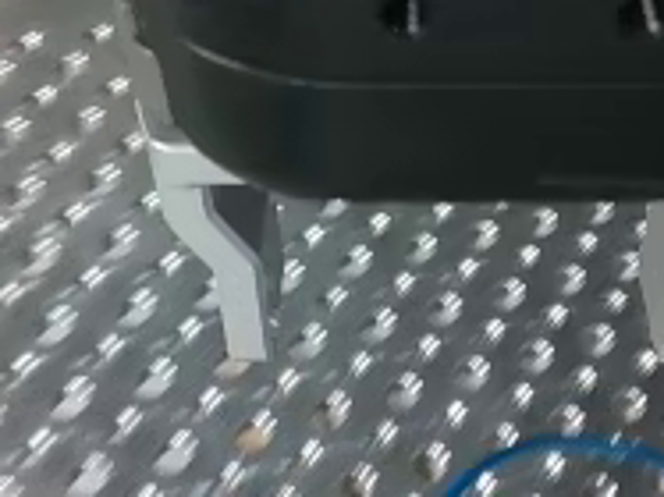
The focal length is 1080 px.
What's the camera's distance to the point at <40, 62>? Depth: 315 mm.
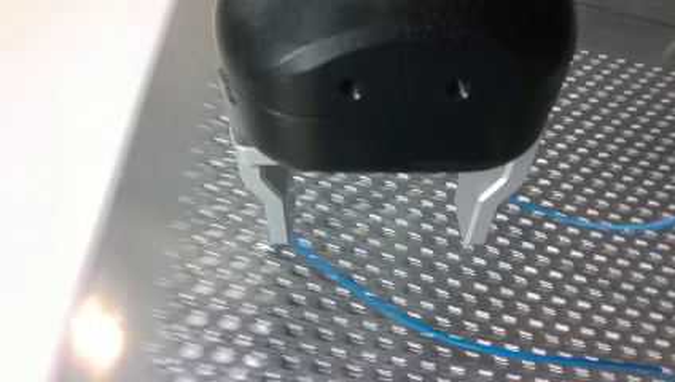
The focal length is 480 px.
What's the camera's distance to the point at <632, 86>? Depth: 473 mm.
